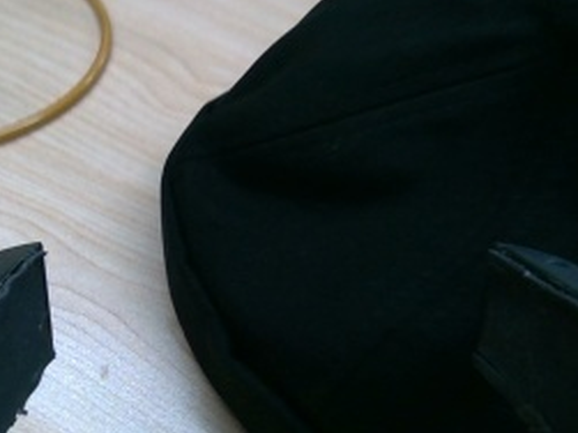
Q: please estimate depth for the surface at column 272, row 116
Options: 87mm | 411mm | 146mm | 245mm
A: 146mm
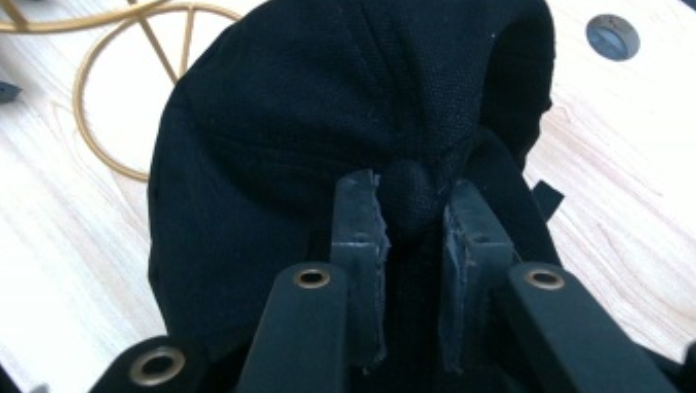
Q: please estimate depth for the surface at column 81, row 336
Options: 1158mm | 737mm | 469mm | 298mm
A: 298mm
